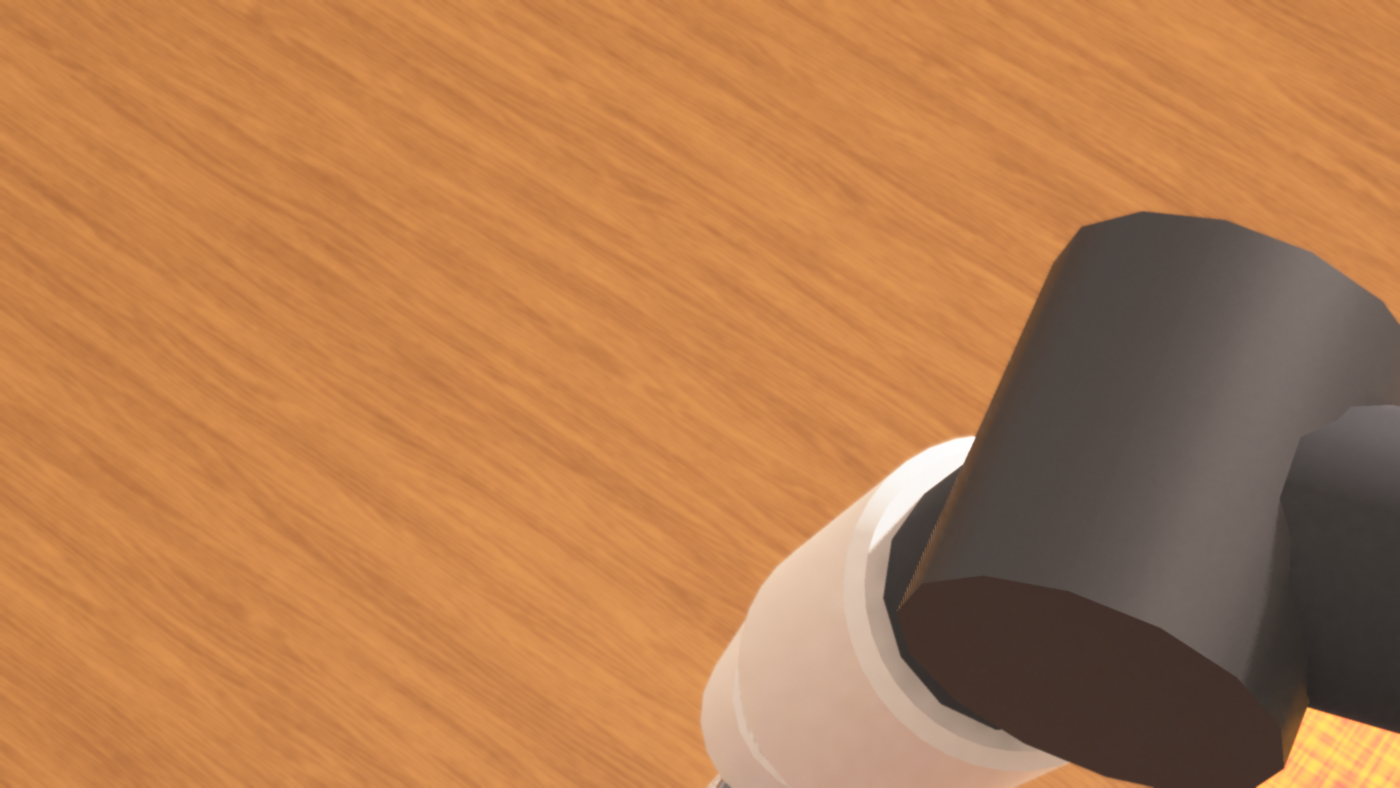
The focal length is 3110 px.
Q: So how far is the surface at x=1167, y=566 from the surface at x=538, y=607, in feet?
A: about 4.7 feet
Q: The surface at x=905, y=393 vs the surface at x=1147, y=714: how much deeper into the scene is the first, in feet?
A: about 4.8 feet
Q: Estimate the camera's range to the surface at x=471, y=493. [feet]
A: about 6.3 feet
